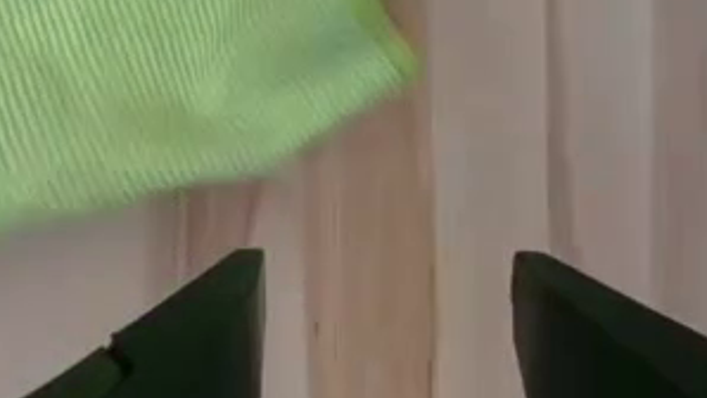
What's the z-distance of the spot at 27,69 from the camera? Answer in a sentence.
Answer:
It's roughly 6.6 inches from the lens.
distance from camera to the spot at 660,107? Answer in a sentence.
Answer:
It's about 10.6 inches away.
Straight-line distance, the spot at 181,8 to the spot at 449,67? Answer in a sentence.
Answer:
The distance is about 3.4 inches.
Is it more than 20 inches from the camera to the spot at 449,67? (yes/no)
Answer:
No.
